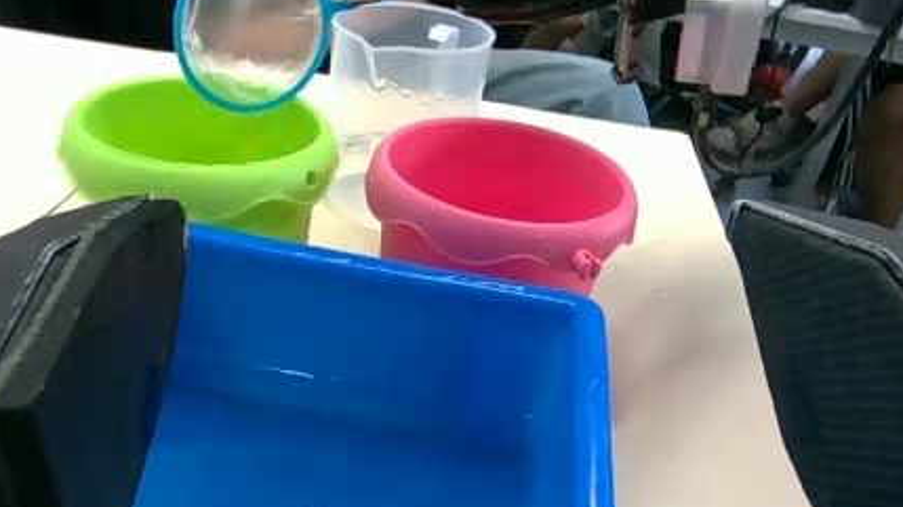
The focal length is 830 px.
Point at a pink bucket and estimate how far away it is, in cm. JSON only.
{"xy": [575, 207], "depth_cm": 34.3}
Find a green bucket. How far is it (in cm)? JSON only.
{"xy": [146, 137], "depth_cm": 35.4}
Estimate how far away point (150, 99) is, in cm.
35.0
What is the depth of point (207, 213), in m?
0.30
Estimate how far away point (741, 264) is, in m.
0.10
